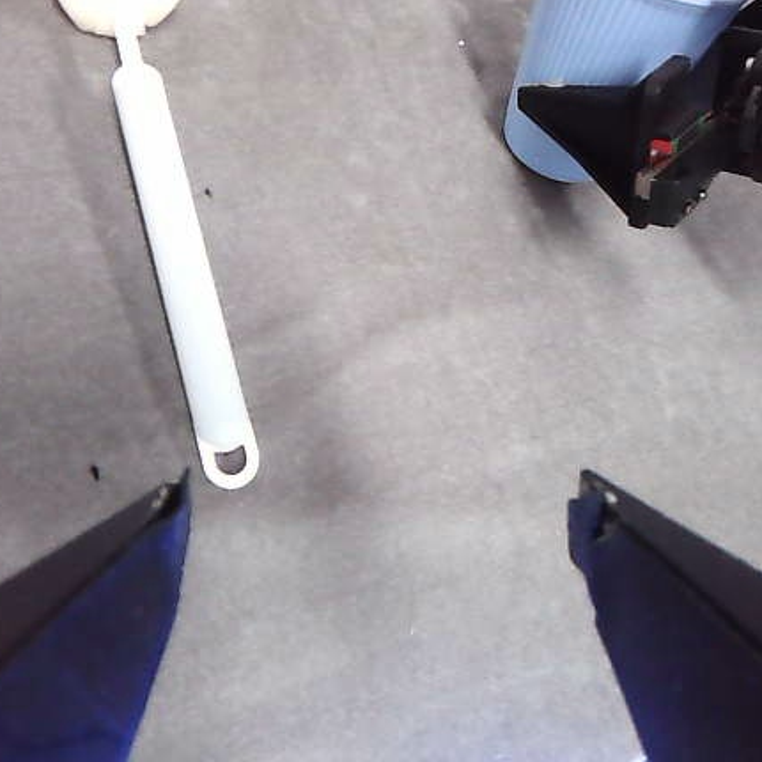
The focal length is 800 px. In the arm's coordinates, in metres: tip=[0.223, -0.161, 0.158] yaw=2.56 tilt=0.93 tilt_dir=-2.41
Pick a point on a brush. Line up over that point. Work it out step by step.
Brush: pixel (176, 264)
Going straight down, the gripper lands at: (233, 649)
Gap right in the image ≈ -0.035 m
Gap up in the image ≈ 0.123 m
Image right, in the arm's axes = (cos(yaw), sin(yaw)) = (cos(2.56), sin(2.56)) = (-0.836, 0.549)
Image up, in the arm's axes = (-sin(yaw), cos(yaw)) = (-0.549, -0.836)
Move = gap right · image right + gap up · image up = -0.035 · (-0.836, 0.549) + 0.123 · (-0.549, -0.836) = (-0.038, -0.122) m
Goal = tip + move = (0.223, -0.161) + (-0.038, -0.122) = (0.185, -0.283) m
Distance to move = √((-0.038)² + (-0.122)²) = 0.128 m
Lined up to begin with (within 0.02 m)? 0.128 ≥ 0.02, so no
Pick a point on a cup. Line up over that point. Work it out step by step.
Cup: pixel (612, 18)
Going straight down, the gripper lands at: (233, 649)
Gap right in the image ≈ 0.107 m
Gap up in the image ≈ 0.218 m
Image right, in the arm's axes = (cos(yaw), sin(yaw)) = (cos(2.56), sin(2.56)) = (-0.836, 0.549)
Image up, in the arm's axes = (-sin(yaw), cos(yaw)) = (-0.549, -0.836)
Move = gap right · image right + gap up · image up = 0.107 · (-0.836, 0.549) + 0.218 · (-0.549, -0.836) = (-0.209, -0.124) m
Goal = tip + move = (0.223, -0.161) + (-0.209, -0.124) = (0.014, -0.285) m
Distance to move = √((-0.209)² + (-0.124)²) = 0.243 m
Lined up to begin with (within 0.02 m)? 0.243 ≥ 0.02, so no
